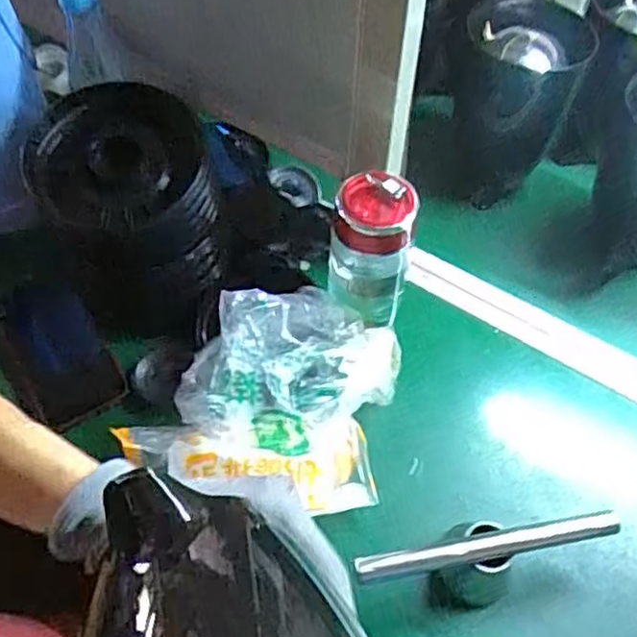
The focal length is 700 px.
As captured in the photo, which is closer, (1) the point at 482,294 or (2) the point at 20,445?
(2) the point at 20,445

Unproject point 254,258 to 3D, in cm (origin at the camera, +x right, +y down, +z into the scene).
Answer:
(-6.1, -5.8, 67.6)

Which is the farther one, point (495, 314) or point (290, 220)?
point (290, 220)

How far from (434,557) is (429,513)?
8.1 cm

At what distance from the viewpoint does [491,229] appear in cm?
80.8

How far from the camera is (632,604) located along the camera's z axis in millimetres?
552

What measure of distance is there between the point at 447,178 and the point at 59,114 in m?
0.434

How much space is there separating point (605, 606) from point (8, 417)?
46.5cm

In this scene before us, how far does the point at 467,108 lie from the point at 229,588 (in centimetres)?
61.9

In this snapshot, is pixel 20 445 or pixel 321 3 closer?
pixel 20 445

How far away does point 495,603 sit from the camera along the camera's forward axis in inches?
21.29

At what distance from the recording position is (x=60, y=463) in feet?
1.113

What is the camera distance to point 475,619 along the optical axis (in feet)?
1.764

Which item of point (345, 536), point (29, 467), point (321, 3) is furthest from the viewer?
point (321, 3)

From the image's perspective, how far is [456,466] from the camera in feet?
2.005

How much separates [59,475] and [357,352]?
0.908 feet

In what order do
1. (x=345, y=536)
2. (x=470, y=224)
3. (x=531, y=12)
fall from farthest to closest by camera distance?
(x=470, y=224) → (x=531, y=12) → (x=345, y=536)

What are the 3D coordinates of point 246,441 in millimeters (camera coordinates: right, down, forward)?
(-53, 91, 527)

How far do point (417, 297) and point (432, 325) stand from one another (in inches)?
1.27

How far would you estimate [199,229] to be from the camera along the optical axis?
61.3 centimetres

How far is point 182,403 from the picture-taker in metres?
0.557

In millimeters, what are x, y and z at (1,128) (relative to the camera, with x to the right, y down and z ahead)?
(-283, -171, 640)

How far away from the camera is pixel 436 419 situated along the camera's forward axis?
64.2 cm
